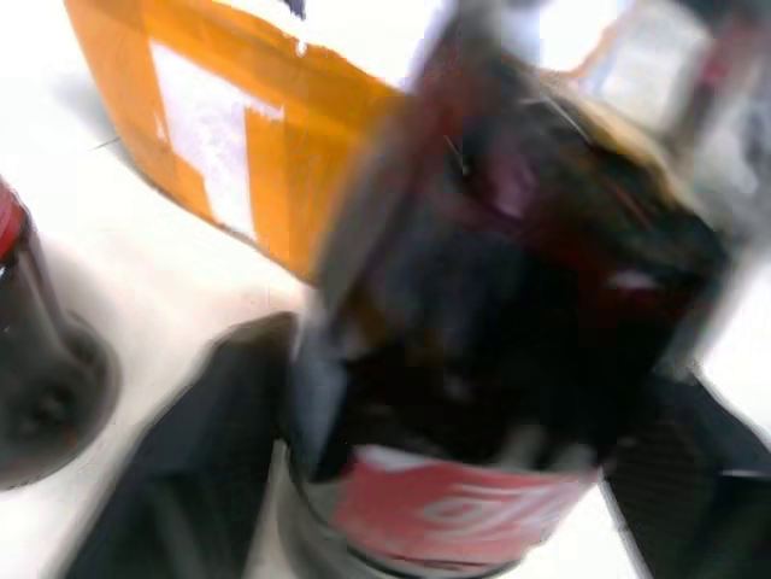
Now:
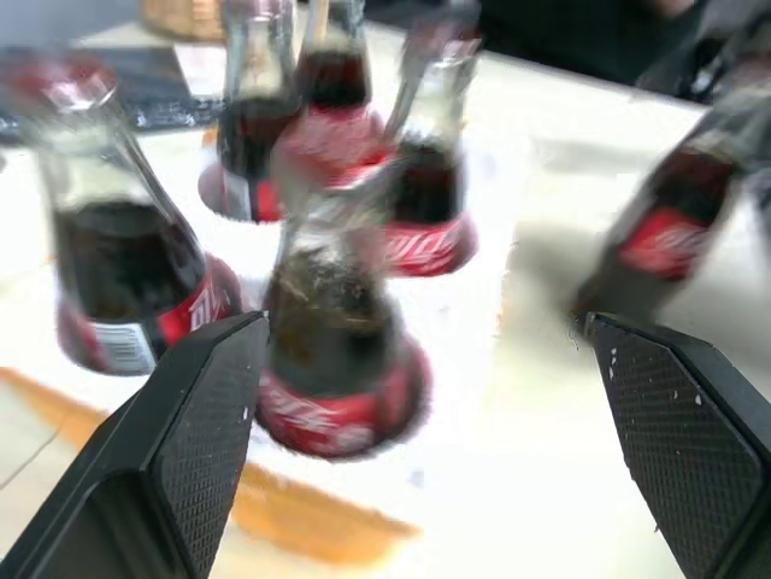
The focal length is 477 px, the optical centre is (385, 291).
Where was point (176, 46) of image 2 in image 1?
out of view
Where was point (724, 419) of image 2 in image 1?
on the gripper
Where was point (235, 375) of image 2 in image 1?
on the gripper
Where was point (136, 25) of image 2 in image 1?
out of view
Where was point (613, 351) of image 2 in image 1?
on the gripper
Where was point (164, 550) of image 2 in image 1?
on the gripper
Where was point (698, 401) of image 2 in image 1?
on the gripper
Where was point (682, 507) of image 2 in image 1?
on the gripper
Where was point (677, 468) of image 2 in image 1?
on the gripper
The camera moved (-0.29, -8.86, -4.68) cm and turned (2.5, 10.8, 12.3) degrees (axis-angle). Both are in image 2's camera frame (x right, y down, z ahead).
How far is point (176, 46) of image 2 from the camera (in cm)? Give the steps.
Same point in image 1: out of view, so can't triangulate
Estimated depth ≈ 59.9 cm
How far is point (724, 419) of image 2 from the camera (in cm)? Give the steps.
Same point in image 1: it moves with the camera, so can't triangulate
Estimated depth ≈ 6.3 cm
